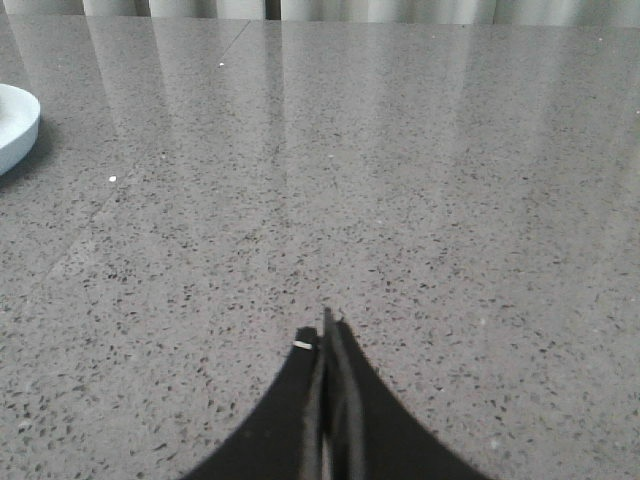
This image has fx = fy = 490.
In terms of distance to the camera, which is greater: the spot at (324, 417) or the spot at (131, 299)?
=> The spot at (131, 299)
Depth reading at the spot at (635, 341)?
=> 18.7 centimeters
If you measured straight from the spot at (131, 299) to the spot at (230, 141) with a ruler, what would you get?
=> 15.7 centimeters
For this image, determine the depth of the spot at (419, 219).
=> 25.5 centimeters
Quick one: depth of the spot at (230, 141)?
=> 33.2 centimeters
I want to know how far the spot at (35, 93) is from the camera.
=> 40.7 centimeters
